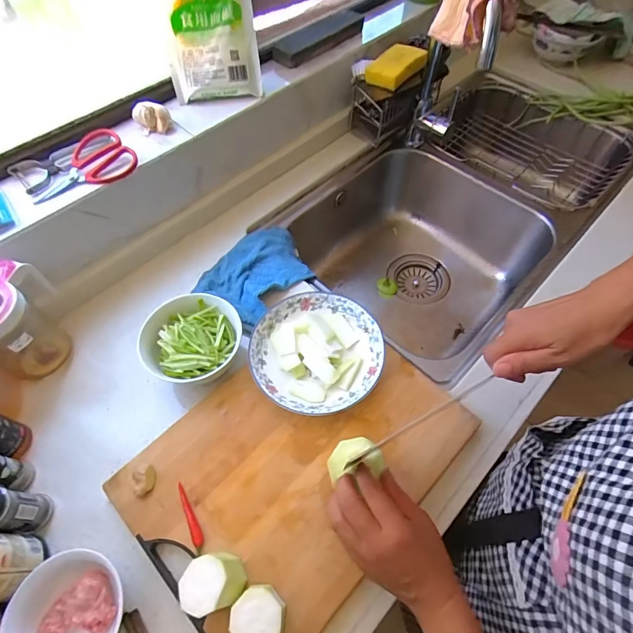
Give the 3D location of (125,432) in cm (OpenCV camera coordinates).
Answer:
(-25.2, 15.2, 51.1)

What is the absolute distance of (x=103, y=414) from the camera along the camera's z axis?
20.58 inches

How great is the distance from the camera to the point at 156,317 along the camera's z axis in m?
0.514

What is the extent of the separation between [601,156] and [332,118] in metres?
0.618

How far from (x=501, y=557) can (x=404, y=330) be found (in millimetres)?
466

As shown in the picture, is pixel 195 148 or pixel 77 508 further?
pixel 195 148

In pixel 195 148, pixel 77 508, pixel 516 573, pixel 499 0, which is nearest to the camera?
pixel 516 573

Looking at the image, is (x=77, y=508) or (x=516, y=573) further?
(x=77, y=508)

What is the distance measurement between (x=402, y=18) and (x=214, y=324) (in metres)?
0.820

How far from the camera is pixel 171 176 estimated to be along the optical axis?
0.665m

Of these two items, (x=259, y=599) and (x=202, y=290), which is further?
(x=202, y=290)

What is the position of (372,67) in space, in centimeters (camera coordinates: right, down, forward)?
(9.6, -42.6, 66.3)

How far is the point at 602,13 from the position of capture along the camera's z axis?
0.846 meters

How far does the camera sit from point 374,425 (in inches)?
19.15

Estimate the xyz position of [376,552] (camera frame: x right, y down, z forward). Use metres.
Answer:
(0.053, 0.207, 0.341)

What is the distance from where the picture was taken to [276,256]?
64.2 cm

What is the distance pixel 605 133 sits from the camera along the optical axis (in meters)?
0.861

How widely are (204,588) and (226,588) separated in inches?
0.78

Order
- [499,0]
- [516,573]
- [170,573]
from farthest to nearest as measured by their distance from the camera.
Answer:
[499,0], [170,573], [516,573]

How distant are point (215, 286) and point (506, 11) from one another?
562mm

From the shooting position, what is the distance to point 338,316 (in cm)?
55.3

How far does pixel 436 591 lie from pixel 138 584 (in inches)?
12.43

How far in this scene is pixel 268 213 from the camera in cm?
71.0
